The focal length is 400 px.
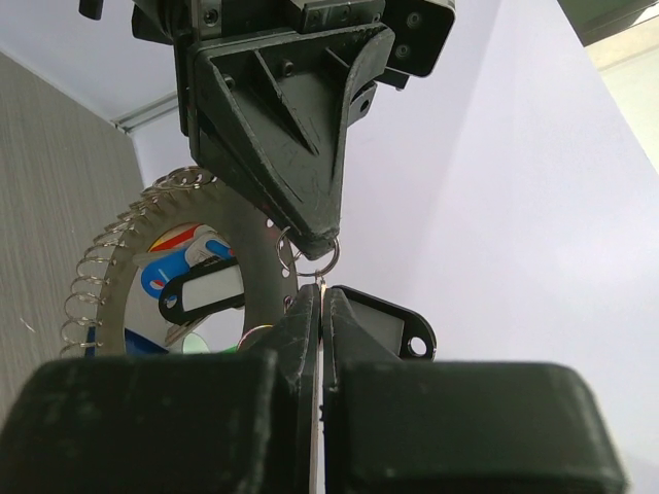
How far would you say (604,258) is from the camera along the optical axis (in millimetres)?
700

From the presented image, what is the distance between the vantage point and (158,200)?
185 mm

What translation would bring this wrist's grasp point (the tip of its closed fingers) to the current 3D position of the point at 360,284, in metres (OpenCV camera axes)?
(0.060, 0.054, 0.622)

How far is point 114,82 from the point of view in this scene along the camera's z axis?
2.648 ft

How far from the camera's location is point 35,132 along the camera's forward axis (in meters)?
0.582

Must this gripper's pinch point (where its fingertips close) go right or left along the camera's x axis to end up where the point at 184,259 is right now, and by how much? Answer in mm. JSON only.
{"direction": "left", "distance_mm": 67}

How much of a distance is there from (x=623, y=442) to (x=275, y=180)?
2.580 feet

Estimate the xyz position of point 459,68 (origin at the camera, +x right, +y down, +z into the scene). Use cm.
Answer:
(26.0, -36.0, 81.0)

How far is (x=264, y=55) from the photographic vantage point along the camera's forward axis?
0.519 ft

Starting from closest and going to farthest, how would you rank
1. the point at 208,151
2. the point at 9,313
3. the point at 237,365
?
the point at 237,365
the point at 208,151
the point at 9,313

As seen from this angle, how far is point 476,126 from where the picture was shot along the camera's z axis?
78.3 centimetres

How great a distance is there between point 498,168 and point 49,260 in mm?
745

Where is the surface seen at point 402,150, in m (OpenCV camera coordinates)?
(0.141, -0.191, 0.802)

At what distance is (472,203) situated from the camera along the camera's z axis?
76.0 cm

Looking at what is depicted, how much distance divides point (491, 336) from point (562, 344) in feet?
0.384

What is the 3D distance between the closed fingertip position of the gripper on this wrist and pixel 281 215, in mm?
33

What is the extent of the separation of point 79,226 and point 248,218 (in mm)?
547

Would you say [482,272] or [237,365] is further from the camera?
[482,272]

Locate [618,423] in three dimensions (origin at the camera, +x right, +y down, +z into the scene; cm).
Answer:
(47.1, 29.0, 65.4)

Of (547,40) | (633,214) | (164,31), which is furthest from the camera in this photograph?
(547,40)

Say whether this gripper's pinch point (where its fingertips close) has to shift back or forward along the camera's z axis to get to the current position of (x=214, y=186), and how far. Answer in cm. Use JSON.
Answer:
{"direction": "forward", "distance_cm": 3.2}

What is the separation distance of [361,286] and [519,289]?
283mm

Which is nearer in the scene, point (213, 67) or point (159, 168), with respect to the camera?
point (213, 67)

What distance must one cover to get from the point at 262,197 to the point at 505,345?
67.4cm

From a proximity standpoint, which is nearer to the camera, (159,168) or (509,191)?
(509,191)

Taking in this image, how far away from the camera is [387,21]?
0.736 ft

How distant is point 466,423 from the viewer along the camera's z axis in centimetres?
3.1
